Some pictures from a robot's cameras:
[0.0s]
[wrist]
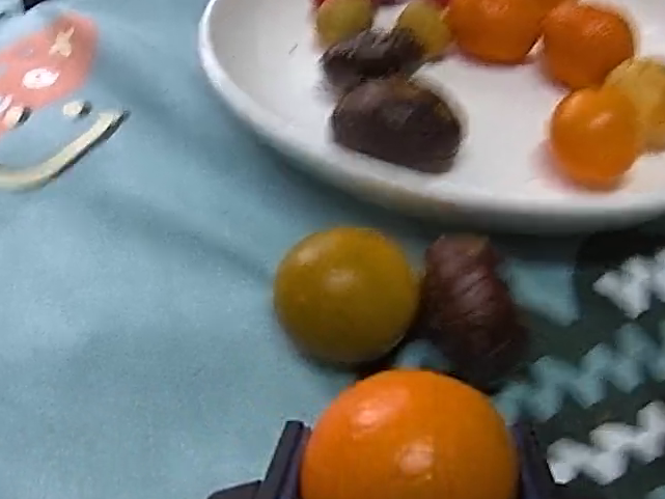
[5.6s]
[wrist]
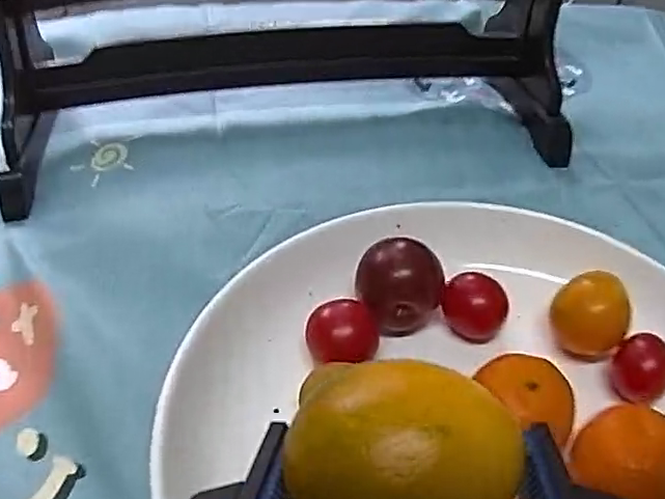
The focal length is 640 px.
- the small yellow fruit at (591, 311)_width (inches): 1.4
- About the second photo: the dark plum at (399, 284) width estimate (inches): 1.4
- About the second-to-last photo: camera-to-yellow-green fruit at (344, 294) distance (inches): 6.6
